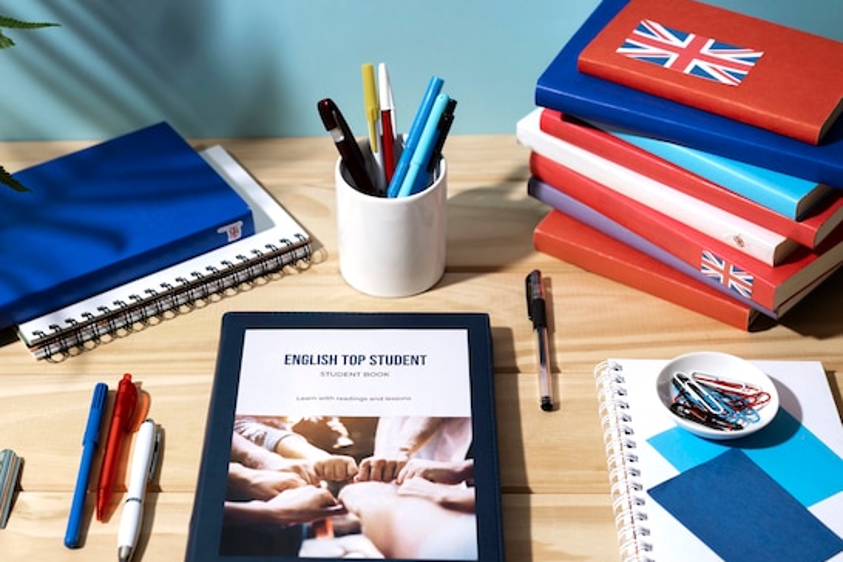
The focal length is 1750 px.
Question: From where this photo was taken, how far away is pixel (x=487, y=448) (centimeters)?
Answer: 106

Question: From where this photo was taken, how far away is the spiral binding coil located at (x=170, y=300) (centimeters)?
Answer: 117

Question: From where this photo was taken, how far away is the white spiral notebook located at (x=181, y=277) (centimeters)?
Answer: 117

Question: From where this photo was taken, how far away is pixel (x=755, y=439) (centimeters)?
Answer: 106

